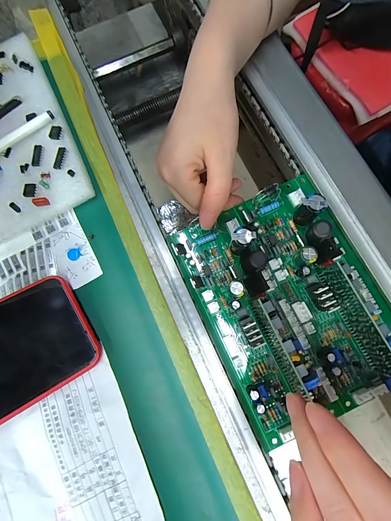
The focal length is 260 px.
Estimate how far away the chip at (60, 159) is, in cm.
21.9
